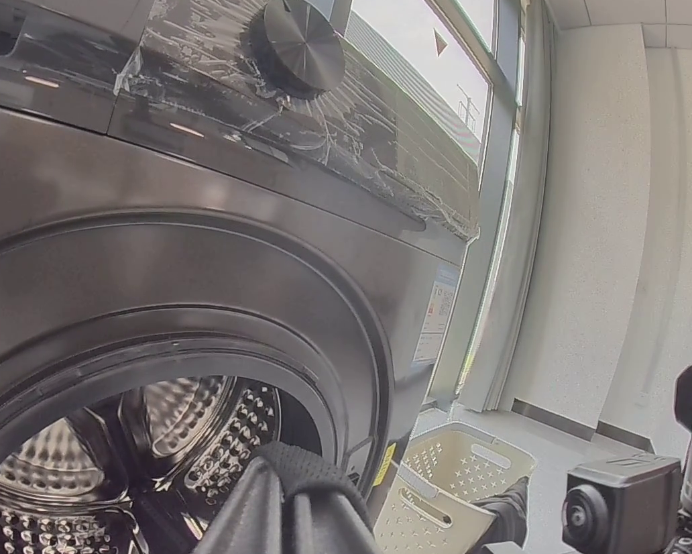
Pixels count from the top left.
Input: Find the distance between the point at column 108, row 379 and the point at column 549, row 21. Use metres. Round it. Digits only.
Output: 3.32
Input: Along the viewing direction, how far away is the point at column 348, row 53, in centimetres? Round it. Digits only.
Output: 21
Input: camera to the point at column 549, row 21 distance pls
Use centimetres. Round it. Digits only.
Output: 216
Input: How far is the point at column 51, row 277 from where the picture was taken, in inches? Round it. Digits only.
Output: 5
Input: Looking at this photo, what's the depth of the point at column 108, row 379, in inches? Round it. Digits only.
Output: 5
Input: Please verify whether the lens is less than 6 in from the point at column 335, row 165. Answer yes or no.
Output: No.
